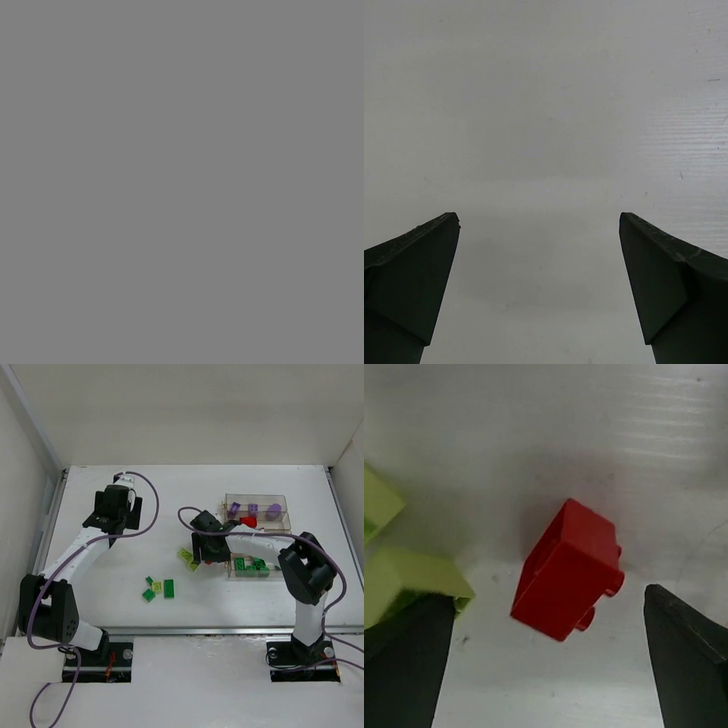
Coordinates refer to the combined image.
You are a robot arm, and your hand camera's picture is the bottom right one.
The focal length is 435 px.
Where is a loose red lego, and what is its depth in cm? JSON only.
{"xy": [567, 569], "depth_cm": 12.4}
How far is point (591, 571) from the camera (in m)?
0.12
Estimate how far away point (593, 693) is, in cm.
18.7
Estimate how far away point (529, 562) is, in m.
0.15
